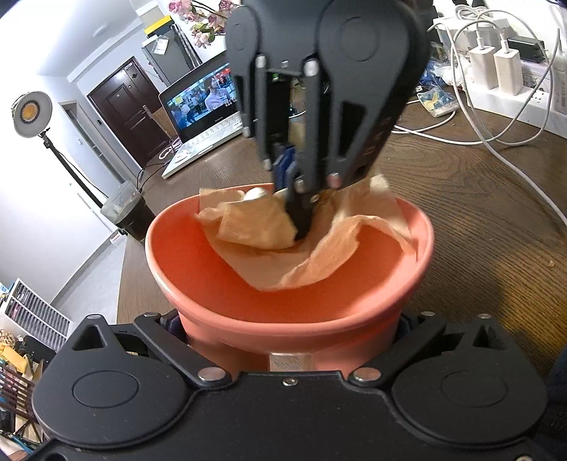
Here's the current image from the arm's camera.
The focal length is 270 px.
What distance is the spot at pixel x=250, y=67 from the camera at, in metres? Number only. 0.103
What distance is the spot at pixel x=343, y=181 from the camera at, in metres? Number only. 0.094
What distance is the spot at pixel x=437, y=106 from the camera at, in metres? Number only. 0.288
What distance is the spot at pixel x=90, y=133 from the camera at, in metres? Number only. 2.656
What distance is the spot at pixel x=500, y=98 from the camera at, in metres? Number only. 0.225
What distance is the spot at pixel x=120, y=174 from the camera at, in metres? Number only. 3.102
